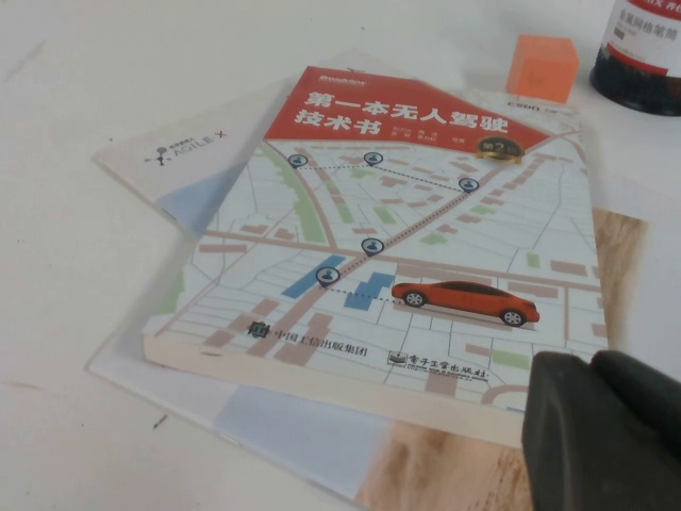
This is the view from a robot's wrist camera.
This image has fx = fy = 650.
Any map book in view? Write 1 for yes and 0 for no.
1
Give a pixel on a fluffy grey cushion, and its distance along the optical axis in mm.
Not in the image.
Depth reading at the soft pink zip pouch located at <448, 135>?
No soft pink zip pouch in this image.
